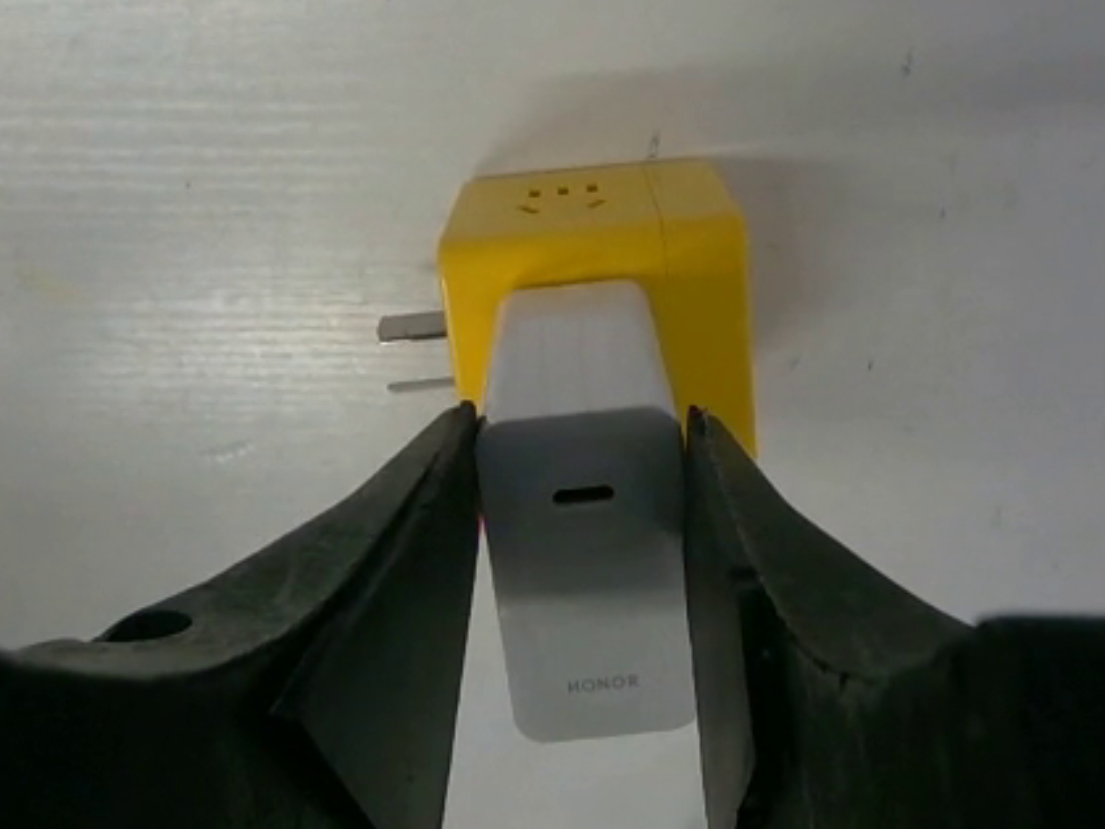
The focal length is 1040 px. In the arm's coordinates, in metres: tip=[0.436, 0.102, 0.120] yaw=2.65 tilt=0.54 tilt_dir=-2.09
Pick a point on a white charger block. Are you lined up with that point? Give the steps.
White charger block: pixel (590, 522)
Going straight down, the gripper lands at: (581, 433)
Offset right in the image ≈ 0.001 m
Offset up in the image ≈ -0.008 m
Image right, in the arm's axes = (cos(yaw), sin(yaw)) = (cos(2.65), sin(2.65)) = (-0.882, 0.472)
Image up, in the arm's axes = (-sin(yaw), cos(yaw)) = (-0.472, -0.882)
Move = offset right × image right + offset up × image up = 0.001 × (-0.882, 0.472) + (-0.008) × (-0.472, -0.882) = (0.003, 0.008) m
Target = tip + move = (0.436, 0.102) + (0.003, 0.008) = (0.439, 0.110) m
Length of the move = √(0.003² + 0.008²) = 0.009 m
Lined up (within 0.02 m)? 0.009 < 0.02, so yes
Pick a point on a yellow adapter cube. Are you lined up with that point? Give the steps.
Yellow adapter cube: pixel (598, 243)
Going straight down, the gripper lands at: (581, 433)
Offset right in the image ≈ 0.001 m
Offset up in the image ≈ 0.014 m
Image right, in the arm's axes = (cos(yaw), sin(yaw)) = (cos(2.65), sin(2.65)) = (-0.882, 0.472)
Image up, in the arm's axes = (-sin(yaw), cos(yaw)) = (-0.472, -0.882)
Move = offset right × image right + offset up × image up = 0.001 × (-0.882, 0.472) + 0.014 × (-0.472, -0.882) = (-0.007, -0.012) m
Target = tip + move = (0.436, 0.102) + (-0.007, -0.012) = (0.429, 0.090) m
Length of the move = √((-0.007)² + (-0.012)²) = 0.014 m
Lined up (within 0.02 m)? 0.014 < 0.02, so yes
